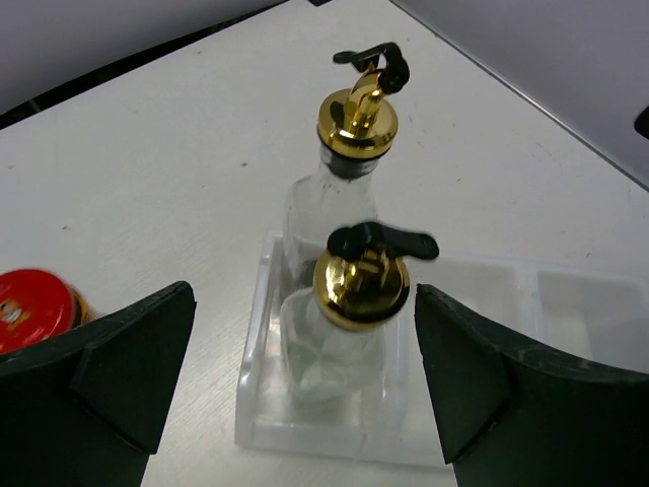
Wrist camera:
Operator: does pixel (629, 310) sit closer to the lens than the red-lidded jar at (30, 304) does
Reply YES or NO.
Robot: NO
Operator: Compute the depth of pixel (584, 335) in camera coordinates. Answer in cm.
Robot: 42.0 cm
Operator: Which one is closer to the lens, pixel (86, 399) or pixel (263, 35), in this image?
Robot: Pixel (86, 399)
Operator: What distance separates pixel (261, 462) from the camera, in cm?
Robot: 34.6 cm
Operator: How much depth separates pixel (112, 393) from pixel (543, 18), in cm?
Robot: 47.1 cm
